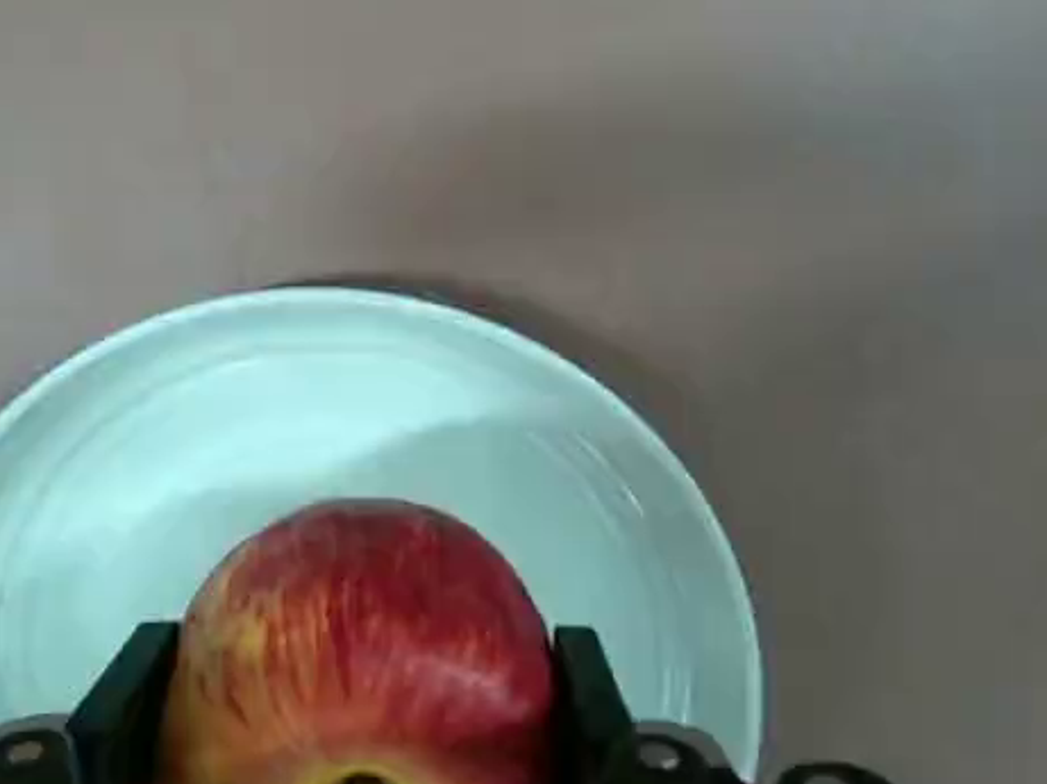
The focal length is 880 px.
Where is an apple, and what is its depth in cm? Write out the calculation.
Pixel: (355, 723)
Endpoints: (169, 702), (550, 702)
Apparent size = 550 - 169 = 381 px
Real size ≈ 5.4 cm
Distance = focal length · real size / apparent size = 880 · 5.4 / 381 = 12.5 cm
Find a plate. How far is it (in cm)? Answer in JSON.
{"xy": [223, 414], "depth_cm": 20.3}
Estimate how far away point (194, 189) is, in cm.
20.5
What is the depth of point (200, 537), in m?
0.21
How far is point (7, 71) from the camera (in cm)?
20.1
